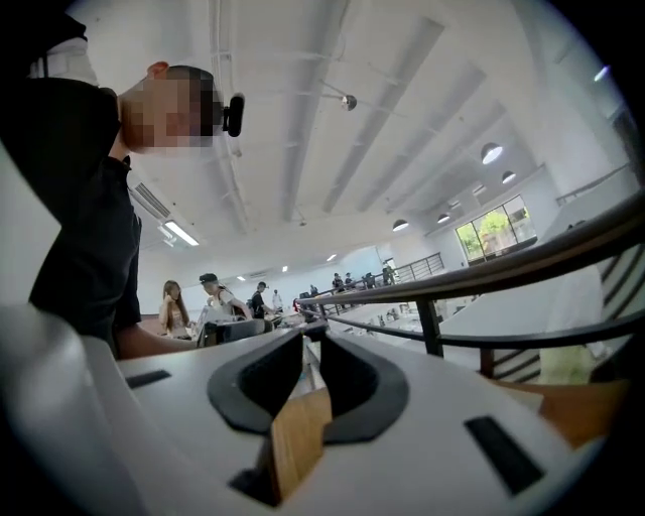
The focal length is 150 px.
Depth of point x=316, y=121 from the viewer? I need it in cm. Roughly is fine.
Roughly 202 centimetres.
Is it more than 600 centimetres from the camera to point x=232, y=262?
No.
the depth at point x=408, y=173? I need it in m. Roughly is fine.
Roughly 3.76 metres.
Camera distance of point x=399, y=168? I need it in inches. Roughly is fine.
Roughly 141 inches.
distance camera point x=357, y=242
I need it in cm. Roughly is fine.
Roughly 501 centimetres.
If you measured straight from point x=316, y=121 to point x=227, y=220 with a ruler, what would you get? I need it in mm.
Roughly 2979 millimetres.
